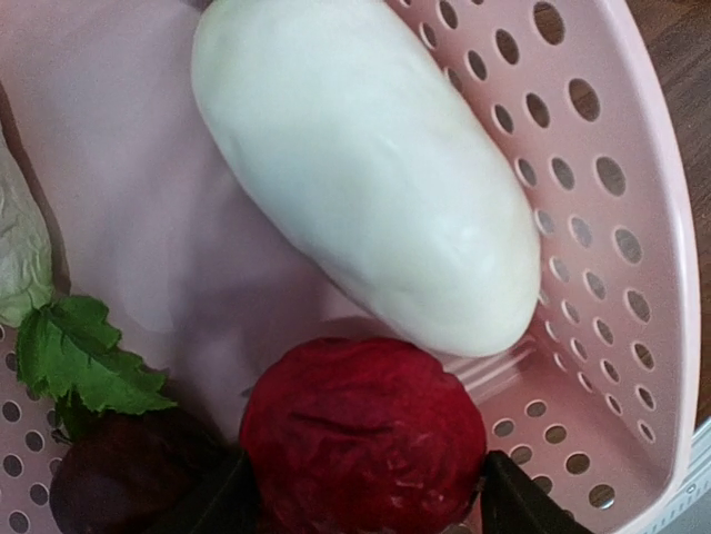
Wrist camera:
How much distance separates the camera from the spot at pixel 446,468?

3.1 in

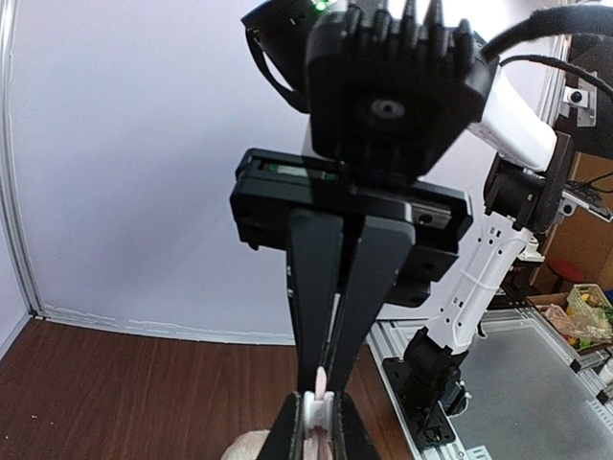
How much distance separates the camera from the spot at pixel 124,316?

22.2 in

